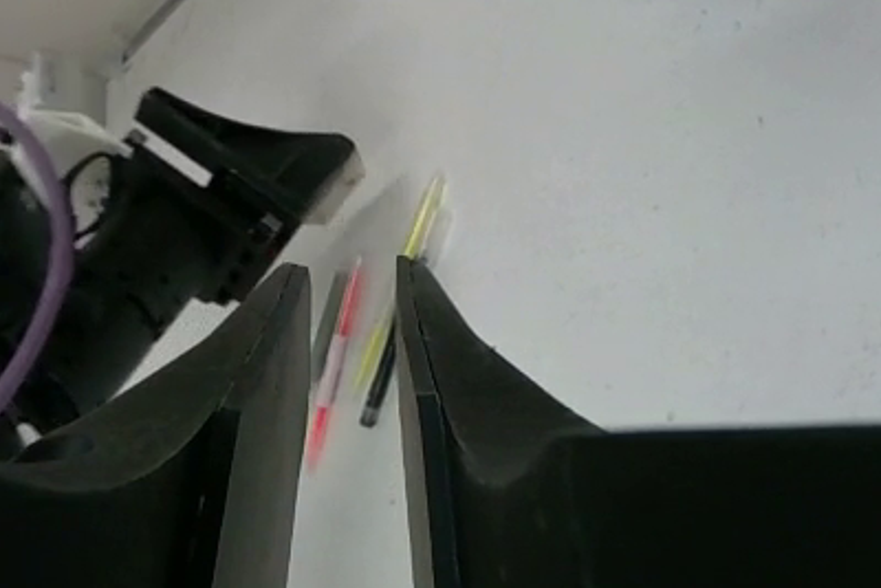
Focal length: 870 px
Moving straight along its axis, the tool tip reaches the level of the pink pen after 20.0 centimetres.
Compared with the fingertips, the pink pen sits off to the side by 2.0 centimetres to the left.
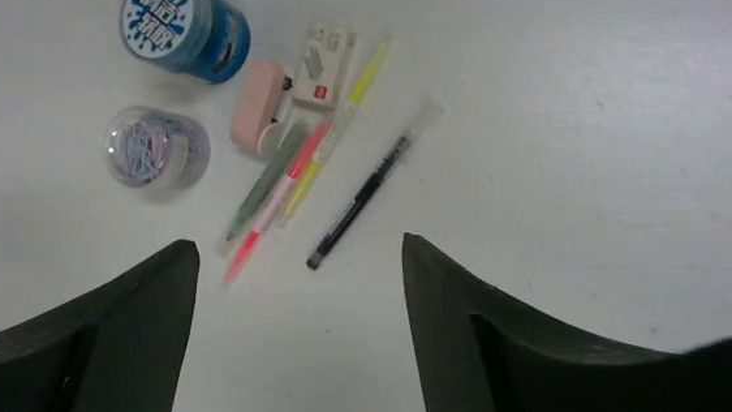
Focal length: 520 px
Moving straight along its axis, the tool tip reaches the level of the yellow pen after 18.2 centimetres.
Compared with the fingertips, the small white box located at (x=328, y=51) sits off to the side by 1.4 centimetres to the right.
